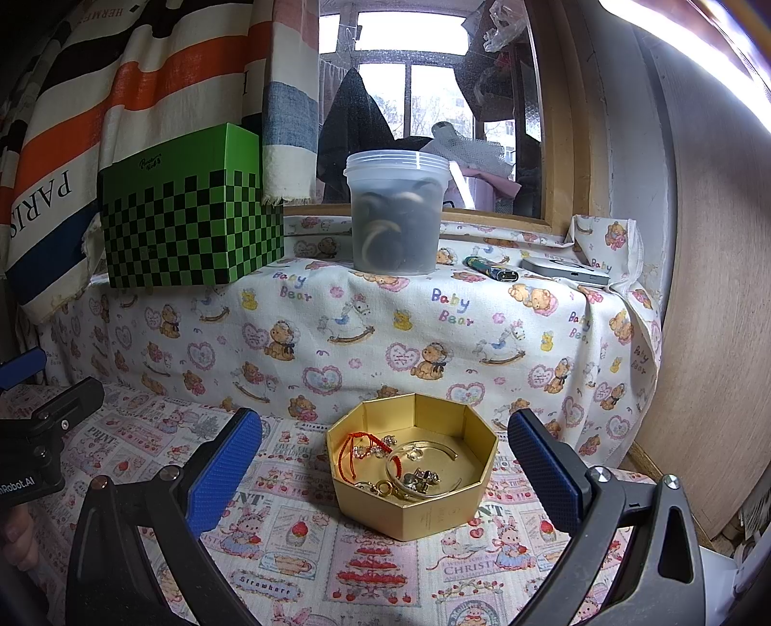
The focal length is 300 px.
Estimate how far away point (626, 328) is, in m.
0.22
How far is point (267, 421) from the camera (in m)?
0.26
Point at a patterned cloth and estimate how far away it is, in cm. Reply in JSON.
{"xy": [298, 561], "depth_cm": 13.0}
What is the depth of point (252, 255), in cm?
24.4
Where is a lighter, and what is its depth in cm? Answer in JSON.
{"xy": [499, 272], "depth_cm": 23.9}
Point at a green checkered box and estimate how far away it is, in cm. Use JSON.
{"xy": [183, 214], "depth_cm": 18.5}
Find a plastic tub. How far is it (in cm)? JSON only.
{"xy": [397, 188], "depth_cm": 21.5}
